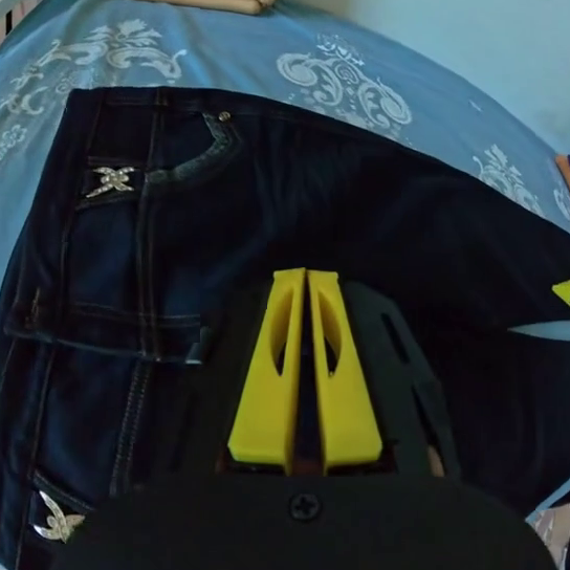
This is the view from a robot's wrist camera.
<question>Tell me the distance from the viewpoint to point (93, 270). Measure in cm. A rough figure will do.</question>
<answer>about 19 cm</answer>
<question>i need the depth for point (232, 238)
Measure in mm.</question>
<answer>about 237 mm</answer>
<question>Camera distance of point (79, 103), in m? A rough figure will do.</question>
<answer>about 0.23 m</answer>
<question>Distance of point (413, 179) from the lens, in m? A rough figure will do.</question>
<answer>about 0.34 m</answer>
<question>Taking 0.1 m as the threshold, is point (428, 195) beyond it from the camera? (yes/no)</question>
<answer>yes</answer>
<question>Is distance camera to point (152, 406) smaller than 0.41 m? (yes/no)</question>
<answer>yes</answer>
